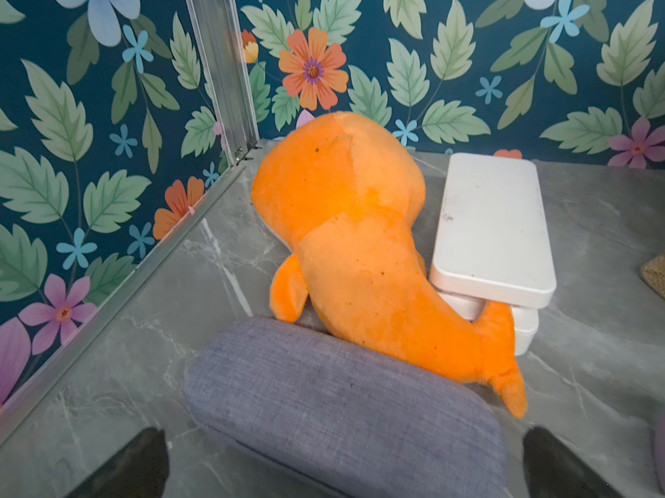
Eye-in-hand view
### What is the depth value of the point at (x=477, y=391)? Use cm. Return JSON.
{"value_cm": 20.3}

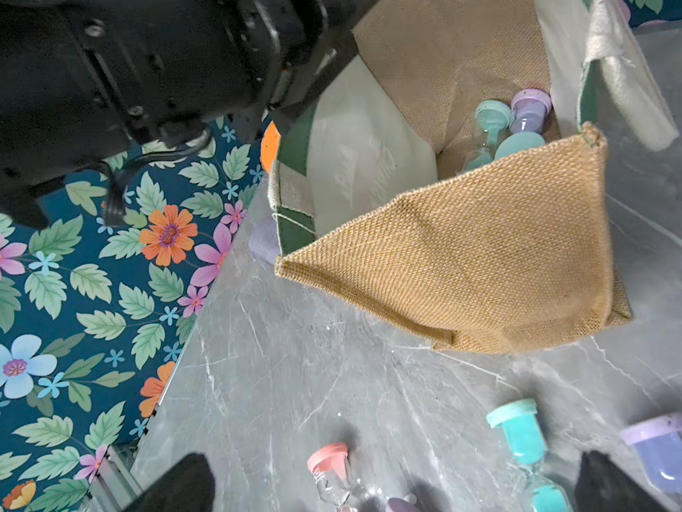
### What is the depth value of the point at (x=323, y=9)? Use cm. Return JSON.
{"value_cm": 13.9}

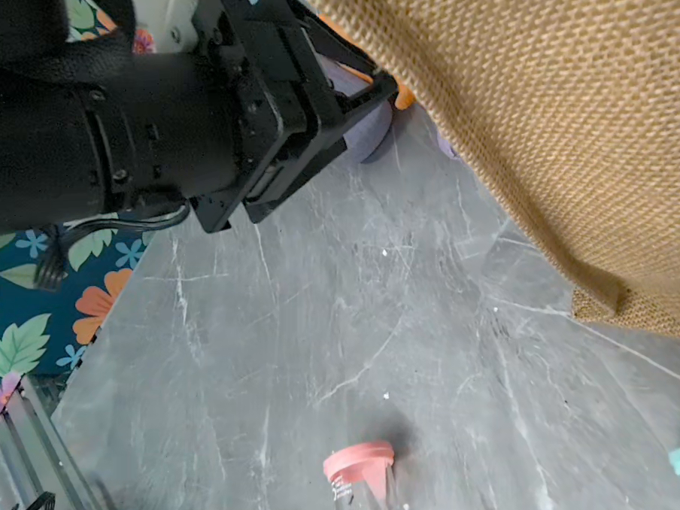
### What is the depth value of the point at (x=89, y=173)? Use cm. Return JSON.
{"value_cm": 20.0}

